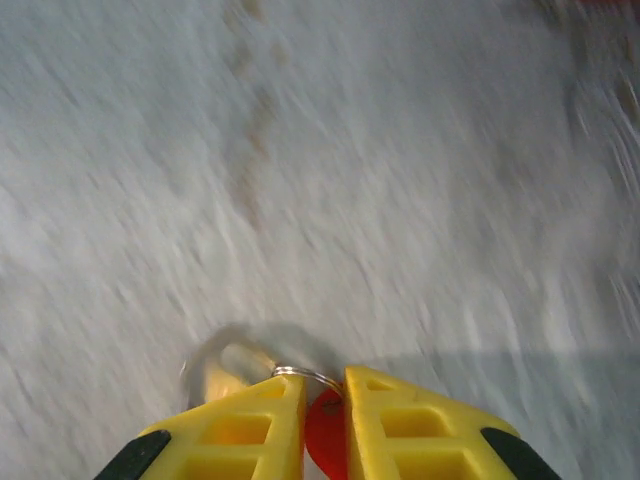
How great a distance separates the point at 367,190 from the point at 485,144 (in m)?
0.03

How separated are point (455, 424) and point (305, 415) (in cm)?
4.0

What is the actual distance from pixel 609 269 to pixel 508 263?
1.14 inches

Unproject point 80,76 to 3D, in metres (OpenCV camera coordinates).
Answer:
(-0.060, -0.041, 0.096)

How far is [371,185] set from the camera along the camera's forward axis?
0.10m

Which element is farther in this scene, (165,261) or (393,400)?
(165,261)

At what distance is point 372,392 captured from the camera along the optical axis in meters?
0.08

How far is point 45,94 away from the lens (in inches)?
3.73

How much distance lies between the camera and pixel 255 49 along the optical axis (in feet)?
0.33

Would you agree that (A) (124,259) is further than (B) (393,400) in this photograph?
Yes

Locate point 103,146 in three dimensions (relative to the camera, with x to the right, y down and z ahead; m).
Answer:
(-0.054, -0.023, 0.095)

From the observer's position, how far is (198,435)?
6.5cm

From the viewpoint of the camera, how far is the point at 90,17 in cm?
9.6

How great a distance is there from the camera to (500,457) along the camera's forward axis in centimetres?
5.6

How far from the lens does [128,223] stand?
3.75 inches

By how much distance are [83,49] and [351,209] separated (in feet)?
0.26

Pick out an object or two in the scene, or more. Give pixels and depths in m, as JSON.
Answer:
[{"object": "red key", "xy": [322, 436], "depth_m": 0.093}]
